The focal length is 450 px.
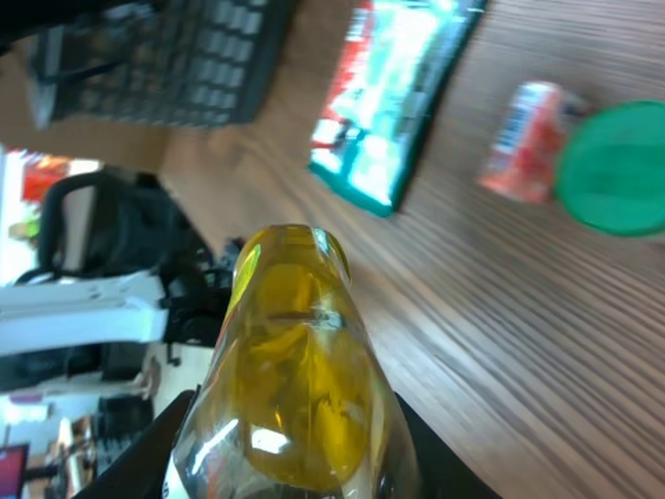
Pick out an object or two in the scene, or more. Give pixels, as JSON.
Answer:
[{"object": "bottle", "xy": [295, 352]}]

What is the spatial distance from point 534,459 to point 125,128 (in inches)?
34.29

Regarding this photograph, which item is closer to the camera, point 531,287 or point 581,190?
point 581,190

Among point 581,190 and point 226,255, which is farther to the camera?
point 226,255

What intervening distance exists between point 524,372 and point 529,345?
0.067 ft

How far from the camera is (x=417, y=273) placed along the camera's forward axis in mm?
425

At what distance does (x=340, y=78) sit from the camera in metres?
0.478

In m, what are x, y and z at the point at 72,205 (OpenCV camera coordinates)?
(-1.208, -0.203, 1.982)

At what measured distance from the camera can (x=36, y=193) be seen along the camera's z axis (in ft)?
6.975

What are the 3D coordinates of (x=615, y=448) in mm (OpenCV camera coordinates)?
(180, 127, 302)

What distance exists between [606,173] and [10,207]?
267.6 centimetres

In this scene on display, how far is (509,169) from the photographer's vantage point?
30.7 cm

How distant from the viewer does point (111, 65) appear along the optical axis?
1.618ft

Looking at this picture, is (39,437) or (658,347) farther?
(39,437)

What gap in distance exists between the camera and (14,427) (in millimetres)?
2914

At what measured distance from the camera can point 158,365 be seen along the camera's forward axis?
2955mm

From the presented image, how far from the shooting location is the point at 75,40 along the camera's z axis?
0.457 meters

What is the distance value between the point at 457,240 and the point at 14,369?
2702 millimetres
